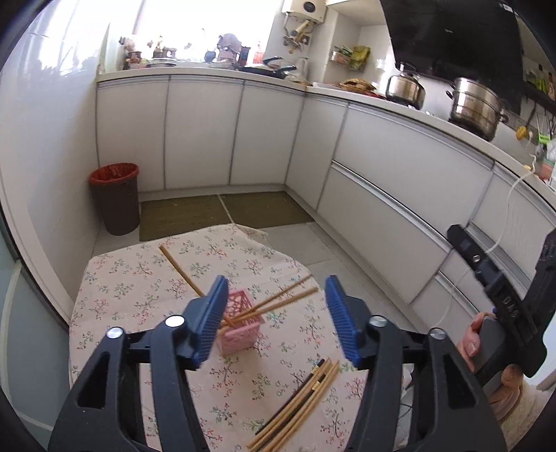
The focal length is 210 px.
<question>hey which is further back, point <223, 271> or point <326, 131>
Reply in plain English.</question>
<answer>point <326, 131></answer>
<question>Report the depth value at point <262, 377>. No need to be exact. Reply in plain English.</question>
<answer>It's roughly 31 centimeters from the lens.</answer>
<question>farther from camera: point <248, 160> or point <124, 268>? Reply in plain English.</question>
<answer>Point <248, 160> is deeper.</answer>
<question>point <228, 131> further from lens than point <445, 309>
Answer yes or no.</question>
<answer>Yes.</answer>
